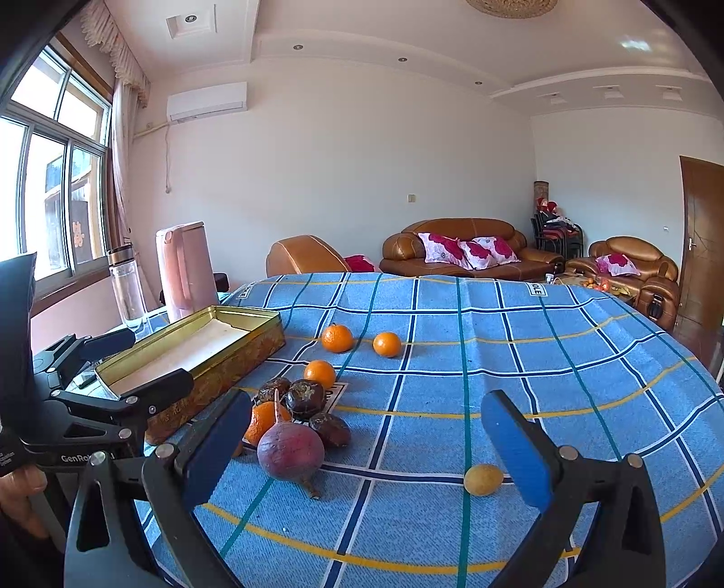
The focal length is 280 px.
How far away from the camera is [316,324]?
18.72 inches

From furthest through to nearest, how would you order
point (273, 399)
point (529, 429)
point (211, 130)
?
point (211, 130) → point (273, 399) → point (529, 429)

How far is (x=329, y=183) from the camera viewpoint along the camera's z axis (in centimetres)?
254.0

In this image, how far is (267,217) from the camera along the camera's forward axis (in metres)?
2.414

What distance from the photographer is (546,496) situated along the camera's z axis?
5.1 centimetres

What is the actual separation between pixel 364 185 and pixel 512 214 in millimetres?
2357

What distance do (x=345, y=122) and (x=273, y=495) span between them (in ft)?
9.946

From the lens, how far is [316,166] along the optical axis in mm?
2434

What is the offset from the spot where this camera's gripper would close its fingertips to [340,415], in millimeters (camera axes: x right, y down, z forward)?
(-27, 71, 142)

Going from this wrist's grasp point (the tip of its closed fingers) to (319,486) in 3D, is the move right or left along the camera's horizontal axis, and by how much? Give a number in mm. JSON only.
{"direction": "left", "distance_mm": 37}

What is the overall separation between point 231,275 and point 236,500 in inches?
102.85

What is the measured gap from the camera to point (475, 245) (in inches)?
104.99

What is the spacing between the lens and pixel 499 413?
0.090m

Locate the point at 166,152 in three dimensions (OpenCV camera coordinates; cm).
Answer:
(-186.2, -148.7, 178.0)

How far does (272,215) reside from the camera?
242.6cm

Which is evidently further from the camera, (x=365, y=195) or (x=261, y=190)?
(x=365, y=195)

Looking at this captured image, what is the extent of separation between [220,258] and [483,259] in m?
2.530

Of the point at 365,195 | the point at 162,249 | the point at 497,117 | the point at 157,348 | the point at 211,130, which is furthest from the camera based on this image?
the point at 497,117

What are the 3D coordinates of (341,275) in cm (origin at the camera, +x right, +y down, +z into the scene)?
(-5.1, -7.6, 58.4)

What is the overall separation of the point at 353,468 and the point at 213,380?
0.205 m

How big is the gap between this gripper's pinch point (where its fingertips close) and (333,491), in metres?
0.119

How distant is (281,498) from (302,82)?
123.96 inches

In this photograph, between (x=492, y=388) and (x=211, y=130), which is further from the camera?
(x=211, y=130)

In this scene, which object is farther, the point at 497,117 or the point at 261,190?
the point at 497,117

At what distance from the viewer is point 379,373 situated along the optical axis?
343 millimetres

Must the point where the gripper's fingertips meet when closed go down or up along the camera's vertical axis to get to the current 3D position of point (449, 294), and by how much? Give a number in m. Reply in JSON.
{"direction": "up", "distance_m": 0.066}

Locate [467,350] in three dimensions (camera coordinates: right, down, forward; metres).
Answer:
(0.141, 0.055, 0.364)
